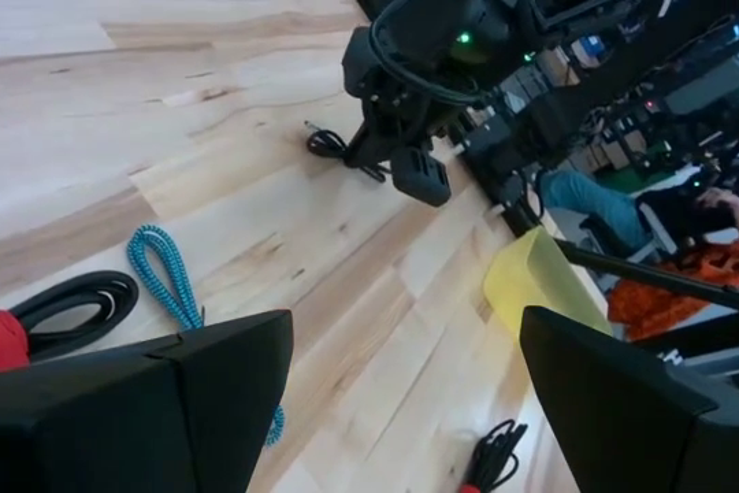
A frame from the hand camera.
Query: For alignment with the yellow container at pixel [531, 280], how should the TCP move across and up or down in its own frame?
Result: 18.0 cm right / 14.8 cm down
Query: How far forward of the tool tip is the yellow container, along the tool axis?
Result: 36.7 cm
